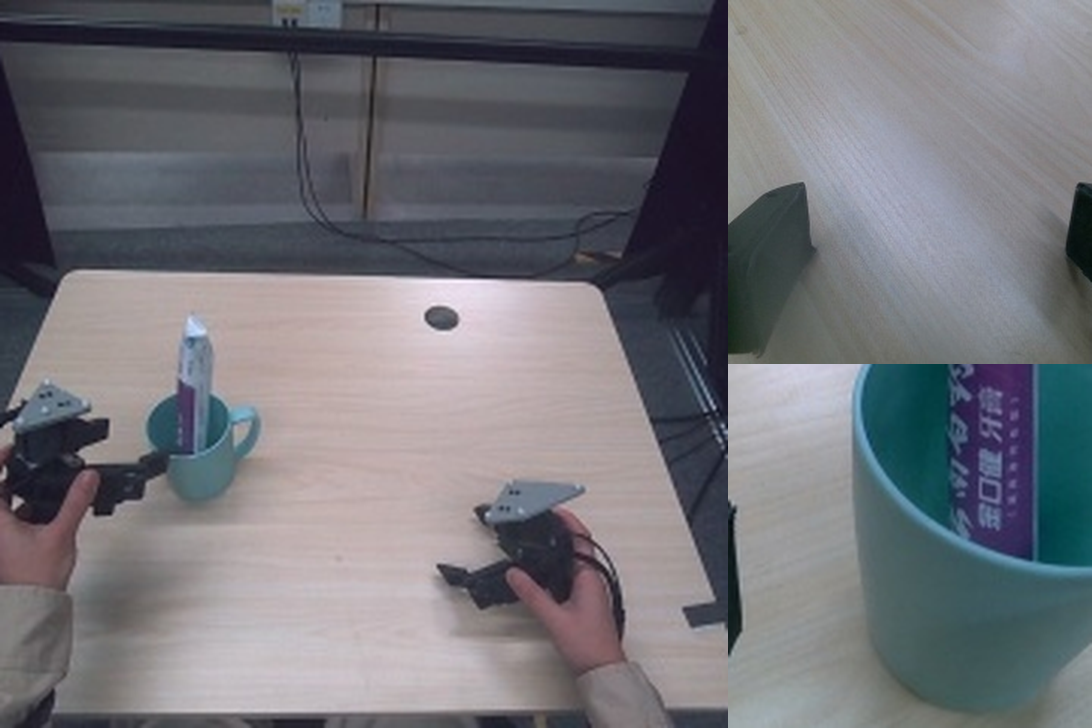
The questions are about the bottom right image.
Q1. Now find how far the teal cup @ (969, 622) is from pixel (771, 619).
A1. 0.09m

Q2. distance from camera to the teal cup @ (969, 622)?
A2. 0.14m

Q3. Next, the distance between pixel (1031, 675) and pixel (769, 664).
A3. 0.09m

